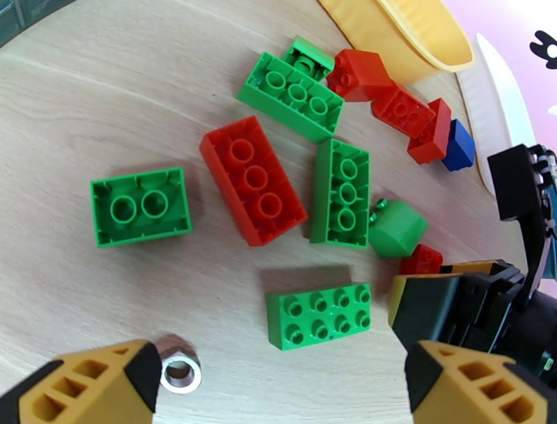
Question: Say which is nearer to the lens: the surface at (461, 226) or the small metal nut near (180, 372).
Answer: The small metal nut near (180, 372), it seems.

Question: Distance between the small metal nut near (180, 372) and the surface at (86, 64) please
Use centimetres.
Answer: 19.6 centimetres or so.

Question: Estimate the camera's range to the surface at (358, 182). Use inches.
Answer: Maybe 7.3 inches.

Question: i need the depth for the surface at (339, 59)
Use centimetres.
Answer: Roughly 18.5 centimetres.

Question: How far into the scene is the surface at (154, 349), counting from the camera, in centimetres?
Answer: I'd estimate 8.9 centimetres.

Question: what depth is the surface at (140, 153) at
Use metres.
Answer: Roughly 0.147 metres from the viewpoint.

